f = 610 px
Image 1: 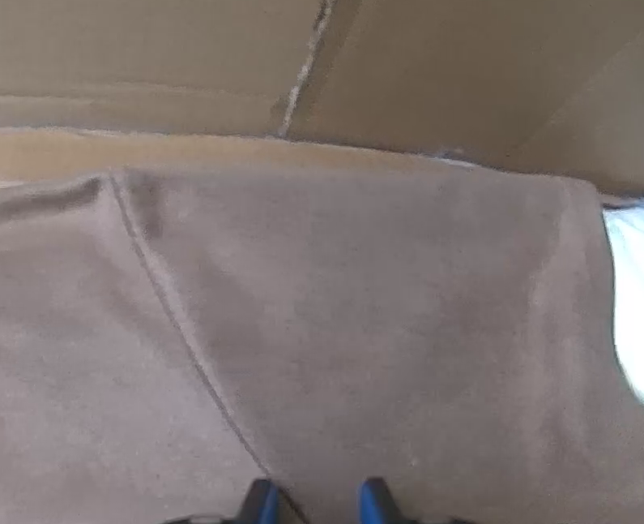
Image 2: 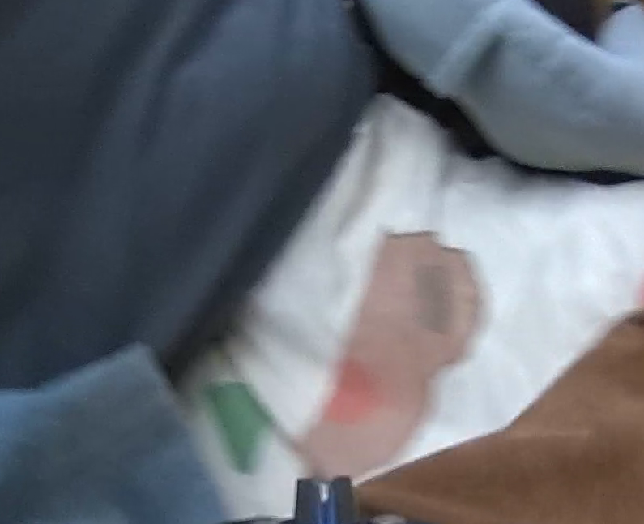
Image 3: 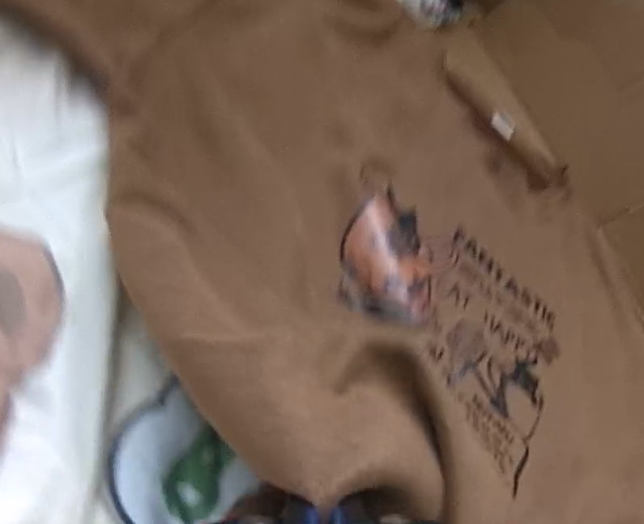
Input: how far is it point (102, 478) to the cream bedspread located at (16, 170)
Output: 0.152 m.
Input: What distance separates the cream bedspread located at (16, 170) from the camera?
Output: 0.264 m.
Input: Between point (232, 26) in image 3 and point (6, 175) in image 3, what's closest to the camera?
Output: Point (6, 175) in image 3.
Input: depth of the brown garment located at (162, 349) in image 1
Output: 0.181 m.
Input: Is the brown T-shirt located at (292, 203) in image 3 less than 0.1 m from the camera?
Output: No.
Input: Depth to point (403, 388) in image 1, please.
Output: 0.198 m.
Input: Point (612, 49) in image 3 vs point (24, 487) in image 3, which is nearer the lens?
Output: Point (24, 487) in image 3.
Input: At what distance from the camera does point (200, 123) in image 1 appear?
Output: 0.264 m.
